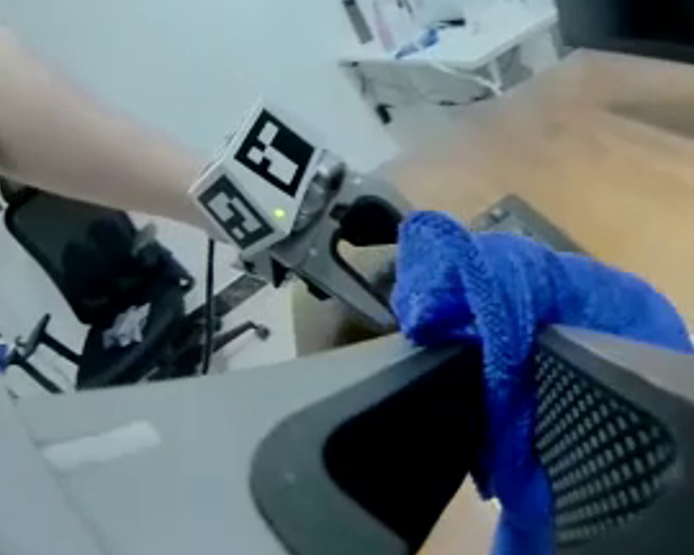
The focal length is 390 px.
How far apart, point to point, are the blue cloth at 492,294 and the point at 250,178? (in centimeters) A rough figure will do. Leave out the unit.
21
Depth ordering question: the blue cloth at 492,294 in front of the point at 469,201 relative to the camera?
yes
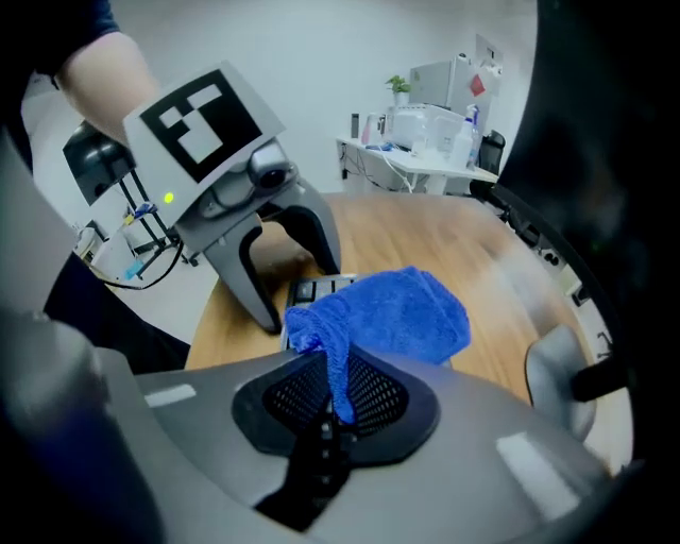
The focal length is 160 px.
How far apart, point to point, are the point at 204,357 and the point at 370,390? (in centimeters) A rough figure will do. Leave out the unit.
17
Depth ordering question: the blue cloth at 395,313 in front of the point at 370,390 relative to the camera?
no
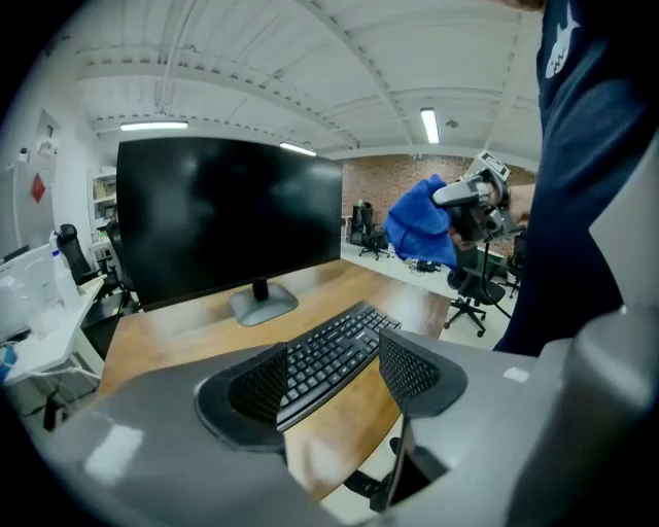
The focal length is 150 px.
How far apart, point to point, are the point at 369,246 and the keyboard at 330,355? (in centimeters) A rough figure will do. Leave out the unit.
308
Depth ordering question: the keyboard at 330,355 in front of the cloth at 422,221 relative to the camera?
no
